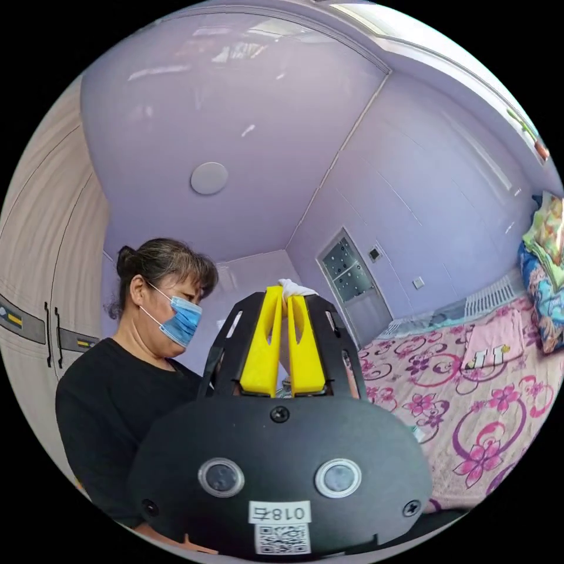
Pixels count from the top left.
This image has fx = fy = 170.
point [316, 140] distance from lens: 1.44 m.
camera depth of point [247, 226]: 2.54 m.
range point [351, 254] to point [345, 208]: 0.63 m.
nearest pick (point [244, 214], point [421, 238]): Point [421, 238].
